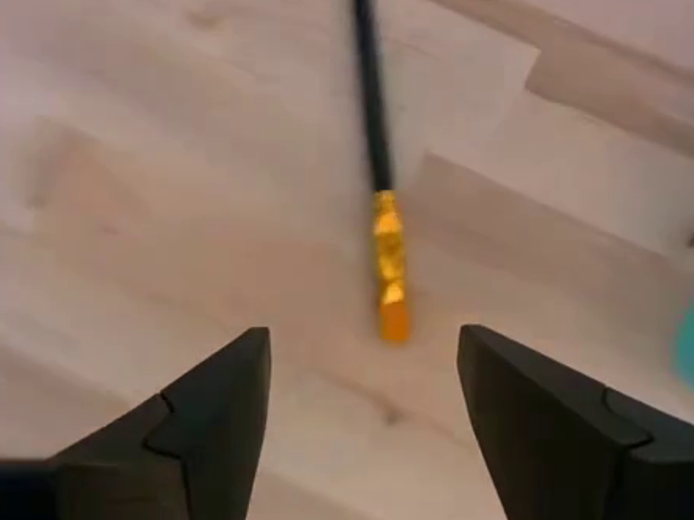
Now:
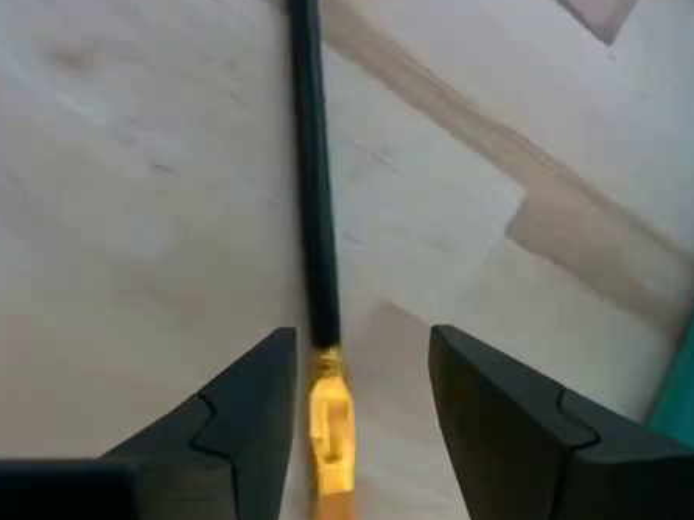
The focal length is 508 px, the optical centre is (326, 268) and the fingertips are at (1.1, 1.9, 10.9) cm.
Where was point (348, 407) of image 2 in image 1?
[401, 238]
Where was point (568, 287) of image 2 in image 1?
[587, 125]
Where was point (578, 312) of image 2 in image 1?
[602, 146]
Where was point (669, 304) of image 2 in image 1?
out of view
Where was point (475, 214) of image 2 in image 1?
[496, 75]
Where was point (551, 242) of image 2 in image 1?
[569, 89]
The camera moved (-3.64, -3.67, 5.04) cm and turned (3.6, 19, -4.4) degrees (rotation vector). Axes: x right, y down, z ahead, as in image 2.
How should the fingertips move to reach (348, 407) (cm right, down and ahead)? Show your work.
Same point in image 1: (401, 238)
Lens distortion: small
Corrected for the turn = (401, 238) rotated by (-3.6, -19, 4.4) degrees = (232, 269)
Disparity in y = 269 − 407 = -138 px
Pixels from centre = 269 − 268 = 1 px
Depth = (focal length × move down − pixels from centre × move ahead) ÷ disparity = (508 × (-3.67) − 1 × 5.04) ÷ (-138) = (-1864.36 − 5.04) ÷ (-138) = -1869.4 ÷ (-138) = 13.5 cm
Right of the camera = (x − centre x) × depth ÷ focal length = (348 − 326) × 13.5 ÷ 508 = 0.6 cm
Down from the camera = (y − centre y) × depth ÷ focal length = (407 − 268) × 13.5 ÷ 508 = 3.7 cm
From the fingertips = (right, down, depth) − fingertips = (0.6, 3.7, 13.5) − (1.1, 1.9, 10.9) = (-0.5, 1.8, 2.6) cm
Between the fingers? no
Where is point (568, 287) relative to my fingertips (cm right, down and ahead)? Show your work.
Same point in image 1: (587, 125)
Lens distortion: small
Corrected for the turn = (587, 125) rotated by (-3.6, -19, 4.4) degrees = (405, 184)
Disparity in x = 405 − 568 = -163 px
Pixels from centre = 405 − 326 = 79 px
Depth = (focal length × move right − pixels from centre × move ahead) ÷ disparity = (508 × (-3.64) − 79 × 5.04) ÷ (-163) = (-1849.12 − 398.16) ÷ (-163) = -2247.28 ÷ (-163) = 13.8 cm
Right of the camera = (x − centre x) × depth ÷ focal length = (568 − 326) × 13.8 ÷ 508 = 6.6 cm
Down from the camera = (y − centre y) × depth ÷ focal length = (287 − 268) × 13.8 ÷ 508 = 0.5 cm
From the fingertips = (right, down, depth) − fingertips = (6.6, 0.5, 13.8) − (1.1, 1.9, 10.9) = (5.5, -1.4, 2.9) cm
Between the fingers? no
